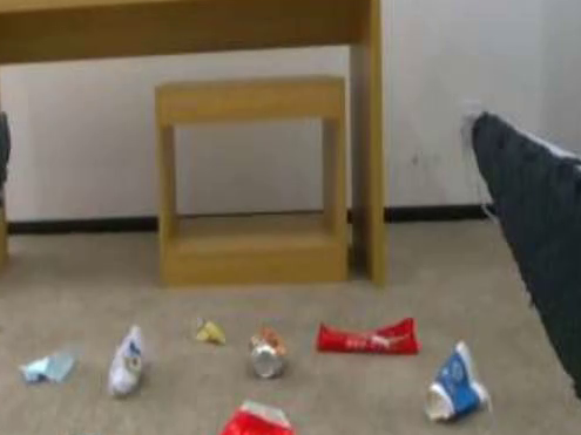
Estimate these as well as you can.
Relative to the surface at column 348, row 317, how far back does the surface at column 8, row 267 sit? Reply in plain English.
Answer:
The surface at column 8, row 267 sits 1.0 feet further back.
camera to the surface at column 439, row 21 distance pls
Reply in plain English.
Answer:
Depth: 7.3 feet.
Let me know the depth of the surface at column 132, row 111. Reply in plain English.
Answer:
Roughly 7.1 feet from the viewpoint.
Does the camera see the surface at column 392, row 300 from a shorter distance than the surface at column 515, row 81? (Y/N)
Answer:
Y.
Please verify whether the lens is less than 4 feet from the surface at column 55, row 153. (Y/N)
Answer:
N.
